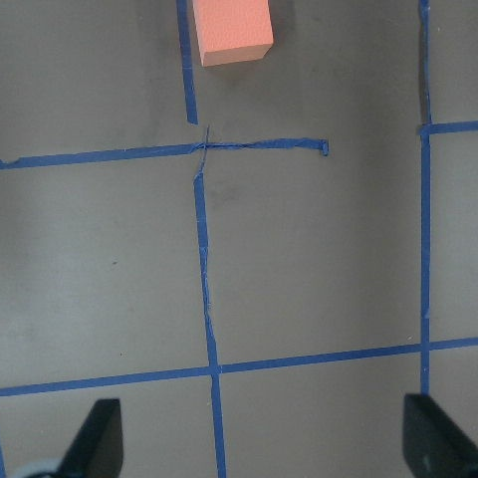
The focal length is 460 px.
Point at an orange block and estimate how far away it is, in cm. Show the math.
Position in the image: (233, 27)
Edges: (197, 33), (269, 23)
Span in pixels = √((269 - 197)² + (33 - 23)²) = 73 px
Physical span ≈ 6.1 cm
Distance = focal length · physical span / span in pixels = 460 · 6.1 / 73 = 38.4 cm
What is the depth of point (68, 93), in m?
0.447
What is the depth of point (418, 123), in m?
0.475
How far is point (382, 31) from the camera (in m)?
0.457
